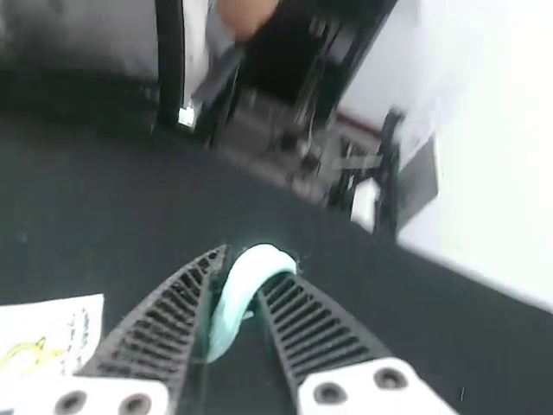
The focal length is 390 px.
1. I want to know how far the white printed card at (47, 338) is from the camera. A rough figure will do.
31 cm
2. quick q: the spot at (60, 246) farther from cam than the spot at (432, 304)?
No
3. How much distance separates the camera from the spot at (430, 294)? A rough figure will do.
46 cm
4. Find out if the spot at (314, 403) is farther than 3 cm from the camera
Yes
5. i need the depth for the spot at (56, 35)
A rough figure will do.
53 cm
